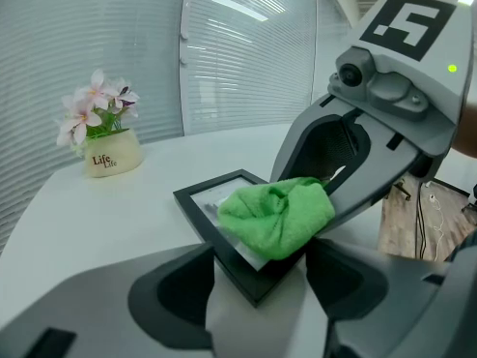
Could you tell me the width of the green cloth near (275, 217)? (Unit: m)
0.045

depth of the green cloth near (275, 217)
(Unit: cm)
8.5

